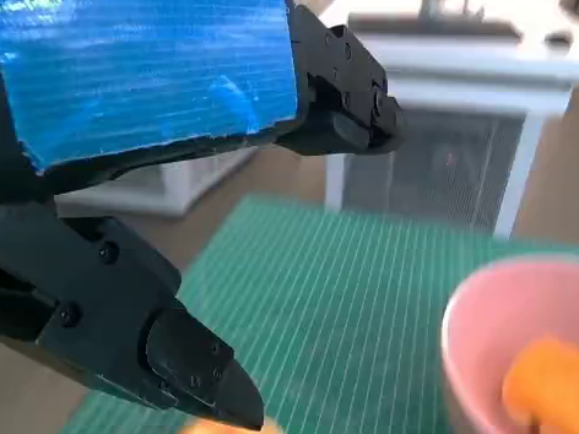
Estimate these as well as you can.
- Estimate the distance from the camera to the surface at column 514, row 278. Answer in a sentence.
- The camera is 0.327m from the surface at column 514, row 278.
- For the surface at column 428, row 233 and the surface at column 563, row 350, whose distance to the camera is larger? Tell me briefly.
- The surface at column 428, row 233, I'd say.
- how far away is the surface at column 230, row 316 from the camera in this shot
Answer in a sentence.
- It's 0.412m away.
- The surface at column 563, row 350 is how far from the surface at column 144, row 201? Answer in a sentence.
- My estimate is 1.593m.
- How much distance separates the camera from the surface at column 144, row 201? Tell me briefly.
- Roughly 1.723m.
